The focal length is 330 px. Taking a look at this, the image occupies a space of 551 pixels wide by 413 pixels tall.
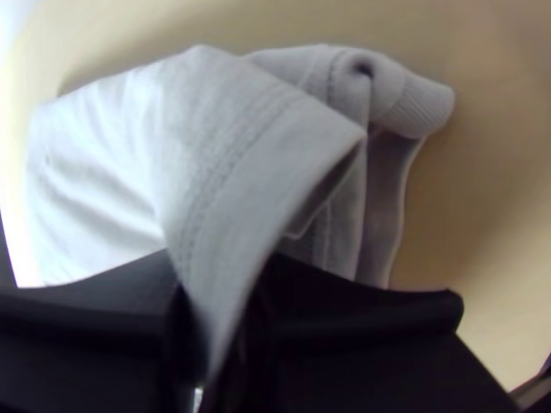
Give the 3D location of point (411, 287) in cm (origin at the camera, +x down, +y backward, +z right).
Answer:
(3.0, -10.8, 4.9)

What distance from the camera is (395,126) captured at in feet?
0.286

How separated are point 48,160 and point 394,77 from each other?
0.269 m

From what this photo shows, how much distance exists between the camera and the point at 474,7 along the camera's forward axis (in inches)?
2.88

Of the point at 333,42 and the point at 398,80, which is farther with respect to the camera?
the point at 333,42

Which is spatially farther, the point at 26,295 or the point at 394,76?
the point at 394,76

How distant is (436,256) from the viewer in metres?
0.101

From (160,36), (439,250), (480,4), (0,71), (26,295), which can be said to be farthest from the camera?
(0,71)

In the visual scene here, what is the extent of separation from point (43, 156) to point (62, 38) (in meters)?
0.109

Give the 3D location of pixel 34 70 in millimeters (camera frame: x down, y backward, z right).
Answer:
(-146, -270, -264)

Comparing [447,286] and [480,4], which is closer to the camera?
[480,4]

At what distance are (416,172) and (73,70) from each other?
0.254 metres

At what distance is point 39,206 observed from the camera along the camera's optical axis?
245mm

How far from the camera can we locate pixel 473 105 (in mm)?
83

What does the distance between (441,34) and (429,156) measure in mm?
38

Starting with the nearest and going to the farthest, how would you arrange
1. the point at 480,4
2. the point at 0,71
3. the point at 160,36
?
the point at 480,4 → the point at 160,36 → the point at 0,71

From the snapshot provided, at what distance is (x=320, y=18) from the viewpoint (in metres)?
0.102

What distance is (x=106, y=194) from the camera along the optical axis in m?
0.186

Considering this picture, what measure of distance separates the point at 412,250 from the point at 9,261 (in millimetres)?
1896

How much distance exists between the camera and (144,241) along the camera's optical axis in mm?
171

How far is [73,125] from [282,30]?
176 mm

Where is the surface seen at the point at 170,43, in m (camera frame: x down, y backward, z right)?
(-0.081, -0.144, -0.051)

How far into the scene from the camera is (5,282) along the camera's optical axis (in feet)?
4.214
